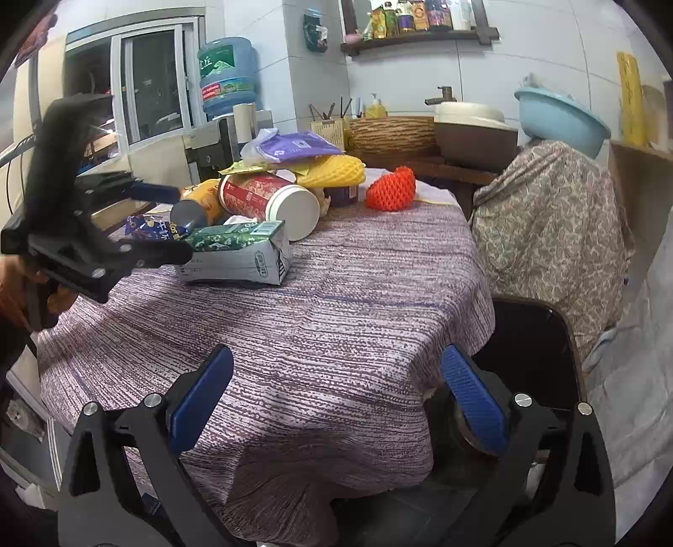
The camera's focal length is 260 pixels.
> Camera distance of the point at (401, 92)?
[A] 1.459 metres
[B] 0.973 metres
[B]
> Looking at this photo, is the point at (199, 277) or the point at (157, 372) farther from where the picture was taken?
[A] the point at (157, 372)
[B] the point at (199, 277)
[B]
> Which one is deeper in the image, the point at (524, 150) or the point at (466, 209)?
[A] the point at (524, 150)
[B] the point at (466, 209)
[B]
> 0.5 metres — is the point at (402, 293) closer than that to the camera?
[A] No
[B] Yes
[B]
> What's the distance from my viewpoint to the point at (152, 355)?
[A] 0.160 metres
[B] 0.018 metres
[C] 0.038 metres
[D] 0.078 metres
[A]
